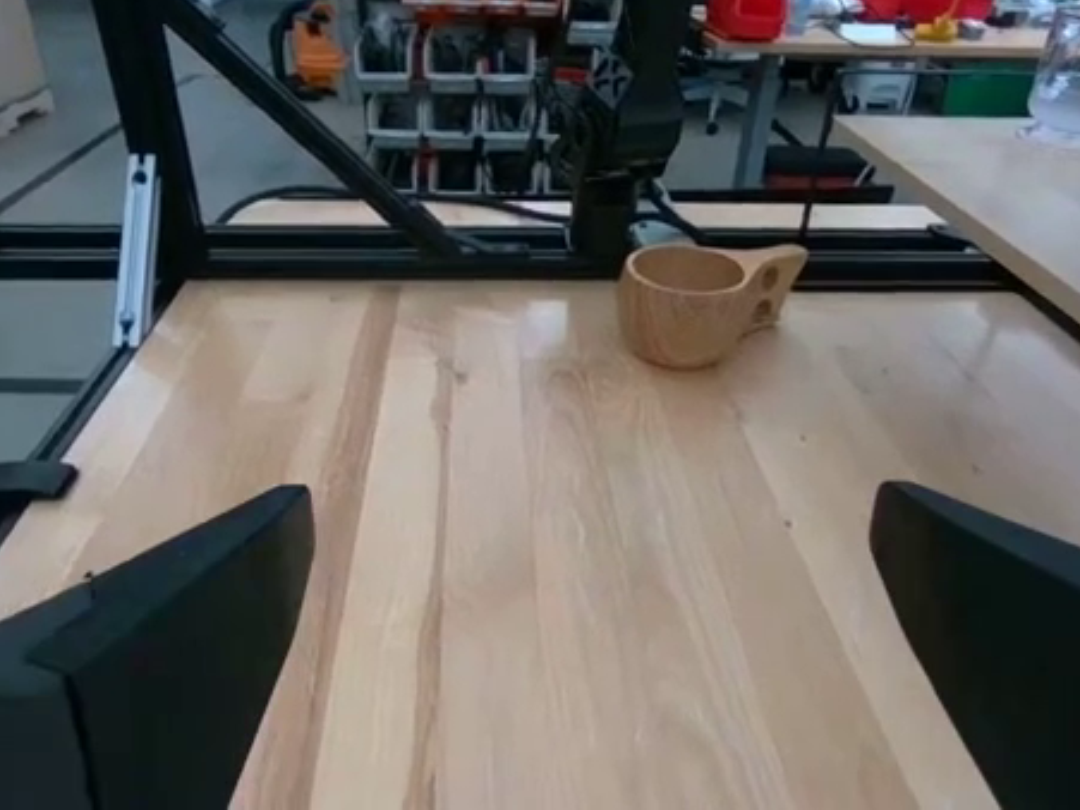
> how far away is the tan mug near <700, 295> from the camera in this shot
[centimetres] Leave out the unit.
51.8
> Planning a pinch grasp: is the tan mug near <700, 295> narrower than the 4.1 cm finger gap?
no
